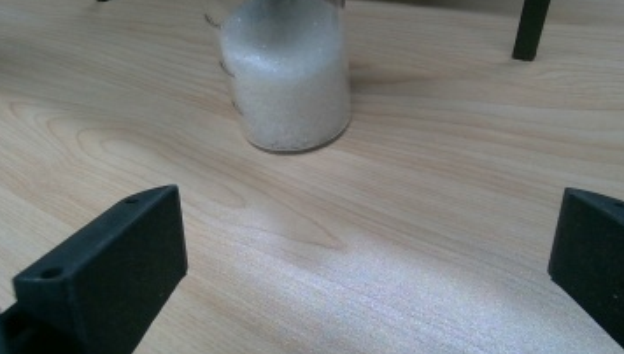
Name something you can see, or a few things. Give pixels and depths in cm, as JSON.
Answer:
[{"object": "jar", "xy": [286, 65], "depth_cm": 19.8}]

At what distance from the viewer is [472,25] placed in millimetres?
325

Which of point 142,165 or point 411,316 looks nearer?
point 411,316

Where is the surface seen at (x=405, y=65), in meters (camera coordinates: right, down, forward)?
(0.073, -0.086, 0.290)

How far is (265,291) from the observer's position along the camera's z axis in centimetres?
17.2

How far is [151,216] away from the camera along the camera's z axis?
0.267ft

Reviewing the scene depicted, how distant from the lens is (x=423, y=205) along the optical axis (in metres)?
0.195

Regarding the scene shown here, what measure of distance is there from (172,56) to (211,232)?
216 millimetres

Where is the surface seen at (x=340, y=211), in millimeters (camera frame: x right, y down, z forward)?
(15, 18, 200)

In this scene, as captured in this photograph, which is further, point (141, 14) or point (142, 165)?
point (141, 14)

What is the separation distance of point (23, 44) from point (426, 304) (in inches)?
18.76

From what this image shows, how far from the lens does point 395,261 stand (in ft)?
0.572

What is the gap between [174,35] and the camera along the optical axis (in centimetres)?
38.4

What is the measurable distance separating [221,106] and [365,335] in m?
0.195

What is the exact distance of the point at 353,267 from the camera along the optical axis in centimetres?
17.5

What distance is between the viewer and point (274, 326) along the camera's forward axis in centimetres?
16.1

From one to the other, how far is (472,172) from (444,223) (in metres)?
0.040

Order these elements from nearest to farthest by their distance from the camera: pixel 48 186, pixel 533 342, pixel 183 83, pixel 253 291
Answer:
pixel 533 342, pixel 253 291, pixel 48 186, pixel 183 83
